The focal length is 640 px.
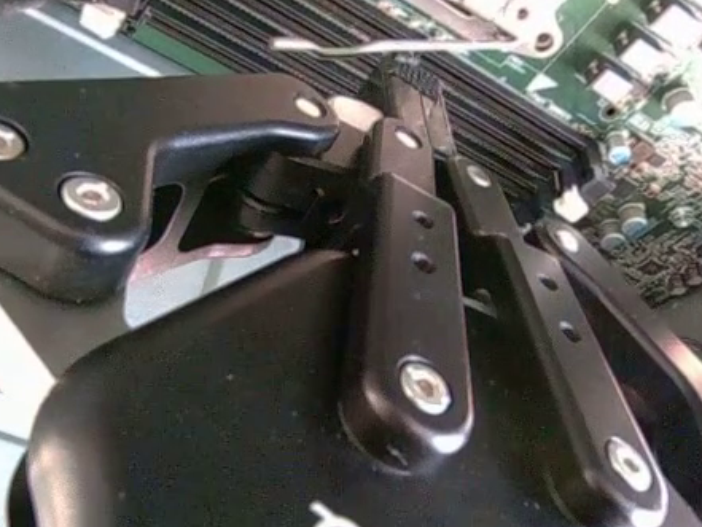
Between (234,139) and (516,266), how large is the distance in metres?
0.045

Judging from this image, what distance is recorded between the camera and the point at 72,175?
0.070 m

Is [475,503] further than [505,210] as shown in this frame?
No

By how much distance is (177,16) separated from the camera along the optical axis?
178mm

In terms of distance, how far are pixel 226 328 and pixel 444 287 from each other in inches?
1.11

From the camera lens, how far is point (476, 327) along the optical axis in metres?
0.085

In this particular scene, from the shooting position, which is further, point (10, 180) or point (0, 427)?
point (0, 427)

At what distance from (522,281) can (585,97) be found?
12.0 cm

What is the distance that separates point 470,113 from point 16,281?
0.499 feet

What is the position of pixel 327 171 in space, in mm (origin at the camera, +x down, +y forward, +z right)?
(-15, 104, -4)

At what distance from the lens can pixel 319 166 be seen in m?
0.104

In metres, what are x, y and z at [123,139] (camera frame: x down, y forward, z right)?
(-0.015, 0.078, -0.028)

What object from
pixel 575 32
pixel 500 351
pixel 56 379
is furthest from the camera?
pixel 575 32

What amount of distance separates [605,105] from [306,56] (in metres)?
0.088

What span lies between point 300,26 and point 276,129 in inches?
3.61

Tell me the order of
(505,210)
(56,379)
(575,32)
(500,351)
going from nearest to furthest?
(56,379)
(500,351)
(505,210)
(575,32)

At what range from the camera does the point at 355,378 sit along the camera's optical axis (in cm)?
6.2

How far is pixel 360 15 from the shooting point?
0.174 metres

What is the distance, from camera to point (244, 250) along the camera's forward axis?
11.0 centimetres

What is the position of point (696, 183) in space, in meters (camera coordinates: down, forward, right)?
(-0.025, 0.207, 0.111)

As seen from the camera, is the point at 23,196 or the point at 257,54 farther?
the point at 257,54

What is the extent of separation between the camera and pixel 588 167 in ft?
0.627

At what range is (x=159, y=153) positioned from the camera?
8.2cm
